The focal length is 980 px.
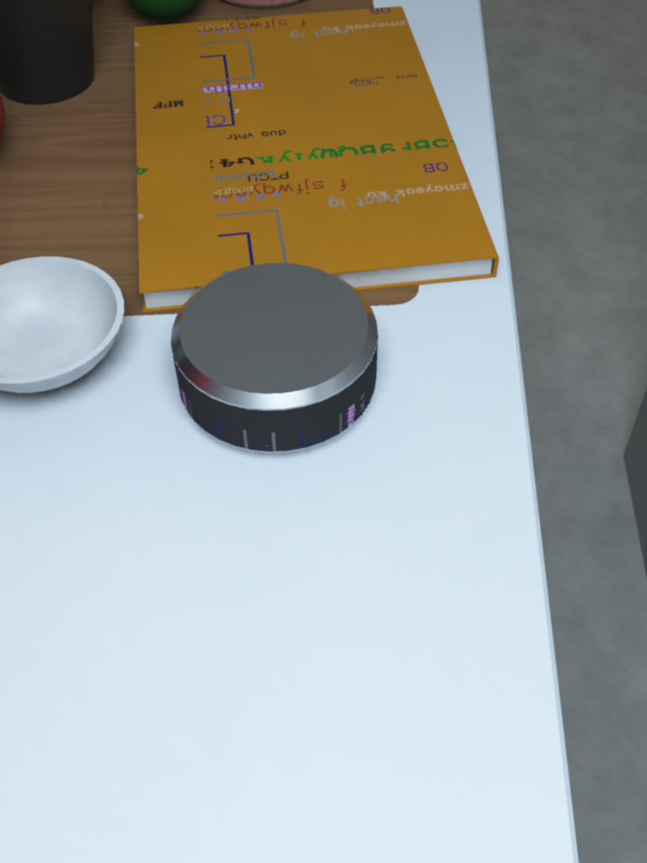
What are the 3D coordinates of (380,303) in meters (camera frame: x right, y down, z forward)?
(0.027, -0.060, 0.458)

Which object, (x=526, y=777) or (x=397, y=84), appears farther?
(x=397, y=84)

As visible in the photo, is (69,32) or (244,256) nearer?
(244,256)

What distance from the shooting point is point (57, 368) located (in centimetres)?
42.8

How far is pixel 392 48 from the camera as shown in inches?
22.94

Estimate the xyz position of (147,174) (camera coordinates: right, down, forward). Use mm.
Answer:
(-91, -132, 504)

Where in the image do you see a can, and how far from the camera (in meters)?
[275, 356], 0.388 meters

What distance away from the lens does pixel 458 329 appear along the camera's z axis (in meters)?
0.447

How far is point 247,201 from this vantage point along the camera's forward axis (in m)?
0.489

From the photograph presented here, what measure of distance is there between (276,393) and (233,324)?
1.66 inches

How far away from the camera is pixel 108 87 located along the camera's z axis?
1.913 feet

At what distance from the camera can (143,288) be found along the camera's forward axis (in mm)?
448

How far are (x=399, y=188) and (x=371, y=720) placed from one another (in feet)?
0.905

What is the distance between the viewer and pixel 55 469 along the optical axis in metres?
0.398

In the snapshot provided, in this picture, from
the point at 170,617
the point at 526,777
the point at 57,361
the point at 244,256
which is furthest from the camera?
the point at 244,256

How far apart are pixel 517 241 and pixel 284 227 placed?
1.104 metres

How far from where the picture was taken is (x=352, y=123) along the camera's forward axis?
53.2 centimetres

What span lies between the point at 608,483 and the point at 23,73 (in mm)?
880
